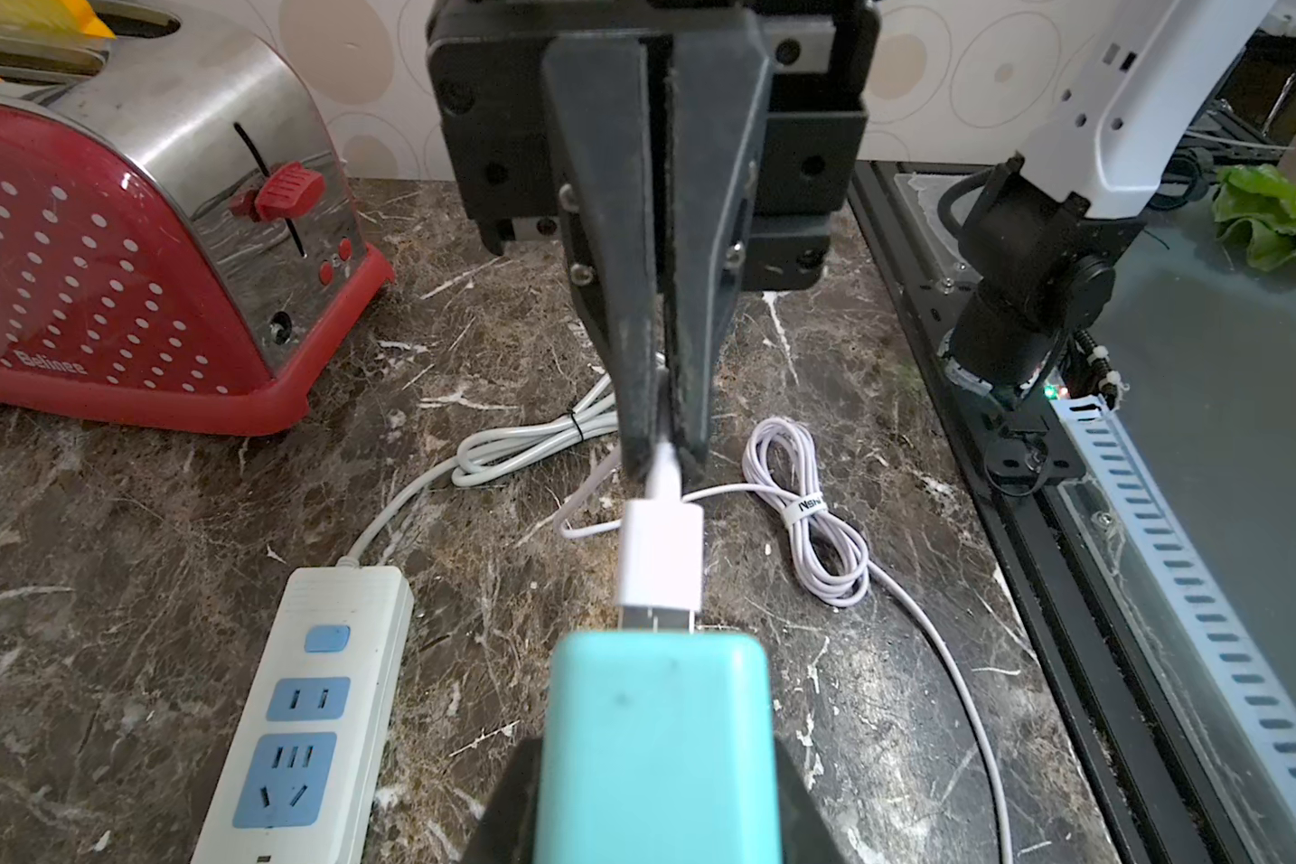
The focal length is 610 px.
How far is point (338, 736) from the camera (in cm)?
27.2
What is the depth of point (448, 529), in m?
0.374
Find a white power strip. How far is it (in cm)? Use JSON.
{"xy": [289, 812], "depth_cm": 25.3}
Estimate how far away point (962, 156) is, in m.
0.694
